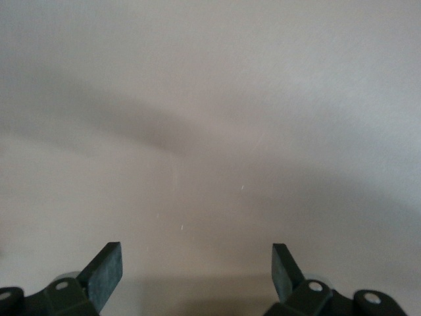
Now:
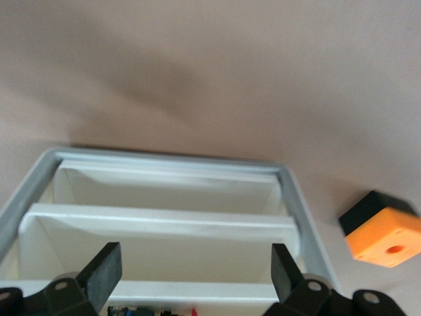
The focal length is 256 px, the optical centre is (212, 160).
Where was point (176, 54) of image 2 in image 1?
[227, 279]
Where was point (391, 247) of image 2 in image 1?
out of view
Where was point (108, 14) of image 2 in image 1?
[188, 267]
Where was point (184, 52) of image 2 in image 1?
[232, 277]
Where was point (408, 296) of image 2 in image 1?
out of view
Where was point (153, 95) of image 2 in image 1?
[212, 299]
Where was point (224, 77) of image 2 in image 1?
[257, 285]
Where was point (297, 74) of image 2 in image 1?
hidden
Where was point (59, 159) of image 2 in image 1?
out of view
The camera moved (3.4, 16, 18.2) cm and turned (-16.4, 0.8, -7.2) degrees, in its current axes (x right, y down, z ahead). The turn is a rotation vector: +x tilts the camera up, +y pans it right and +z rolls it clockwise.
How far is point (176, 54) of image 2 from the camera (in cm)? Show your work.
Same point in image 1: (227, 279)
Lens distortion: small
With the camera's turn undone = (227, 279) rotated by (16.4, -0.8, 7.2) degrees = (213, 199)
Shift in y = 199 - 54 = 145 px
Pixels from centre = 199 - 160 = 39 px
Depth = (focal length * move down - pixels from centre * move ahead) / shift = (256 * 16 - 39 * 18.2) / 145 = (4096 - 709.8) / 145 = 3386.2 / 145 = 23.4 cm
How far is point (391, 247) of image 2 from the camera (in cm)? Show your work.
Same point in image 1: out of view, so can't triangulate
Estimated depth ≈ 33.2 cm
